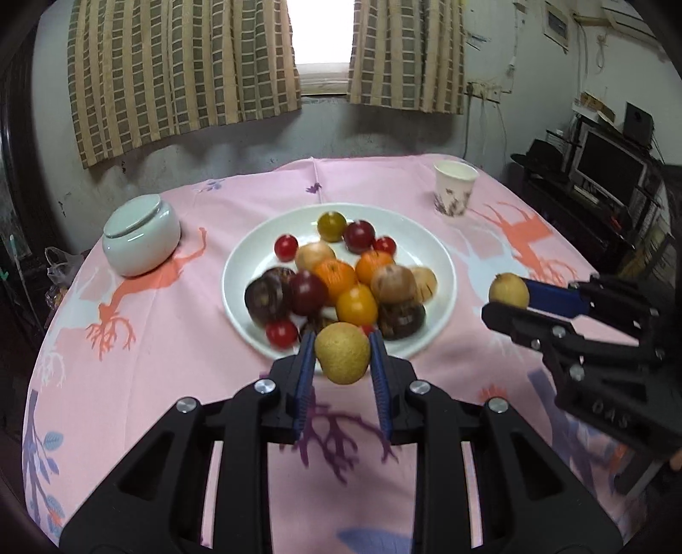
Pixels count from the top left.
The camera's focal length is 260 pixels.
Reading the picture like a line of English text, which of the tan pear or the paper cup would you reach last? the paper cup
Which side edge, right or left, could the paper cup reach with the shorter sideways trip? right
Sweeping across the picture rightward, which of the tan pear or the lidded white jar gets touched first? the lidded white jar
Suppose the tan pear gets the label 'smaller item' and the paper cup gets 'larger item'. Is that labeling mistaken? no
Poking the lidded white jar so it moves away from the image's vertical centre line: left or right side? right
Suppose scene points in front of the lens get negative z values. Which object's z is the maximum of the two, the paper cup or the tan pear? the tan pear
